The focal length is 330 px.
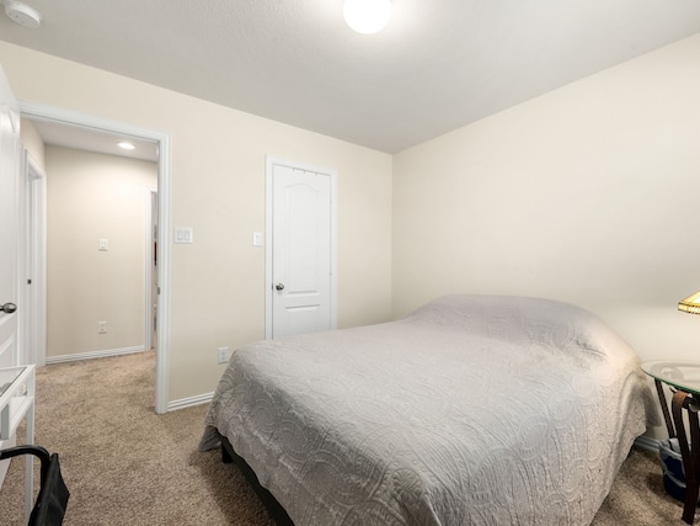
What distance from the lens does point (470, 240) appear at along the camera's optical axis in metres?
2.92

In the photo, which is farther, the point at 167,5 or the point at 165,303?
the point at 165,303

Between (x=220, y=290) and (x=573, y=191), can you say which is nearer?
(x=573, y=191)

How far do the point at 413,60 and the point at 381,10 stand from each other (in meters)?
0.59

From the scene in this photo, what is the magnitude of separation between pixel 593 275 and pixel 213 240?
2.78 m

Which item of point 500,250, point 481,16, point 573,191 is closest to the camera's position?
point 481,16

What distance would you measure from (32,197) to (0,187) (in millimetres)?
2368

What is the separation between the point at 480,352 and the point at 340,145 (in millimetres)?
2468

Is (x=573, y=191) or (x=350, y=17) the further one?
(x=573, y=191)

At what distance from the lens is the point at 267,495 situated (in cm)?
132

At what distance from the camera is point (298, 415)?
1.22m

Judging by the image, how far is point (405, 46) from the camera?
1900mm

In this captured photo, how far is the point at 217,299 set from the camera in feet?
8.93

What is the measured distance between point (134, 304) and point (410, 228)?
11.2 feet

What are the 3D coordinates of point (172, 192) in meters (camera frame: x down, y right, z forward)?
(-0.52, -1.31, 2.53)

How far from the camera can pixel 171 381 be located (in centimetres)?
254

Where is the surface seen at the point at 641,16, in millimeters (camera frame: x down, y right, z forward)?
(-1255, 1491, 1620)

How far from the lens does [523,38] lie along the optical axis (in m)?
1.81

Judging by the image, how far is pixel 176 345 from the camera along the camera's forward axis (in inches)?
100

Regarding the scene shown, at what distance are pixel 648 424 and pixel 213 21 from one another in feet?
10.7

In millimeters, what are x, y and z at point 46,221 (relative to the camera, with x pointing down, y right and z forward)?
(-435, -3157, 3598)

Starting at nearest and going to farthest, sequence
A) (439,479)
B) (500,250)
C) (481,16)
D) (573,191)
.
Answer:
(439,479) < (481,16) < (573,191) < (500,250)

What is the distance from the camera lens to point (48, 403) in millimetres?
2637
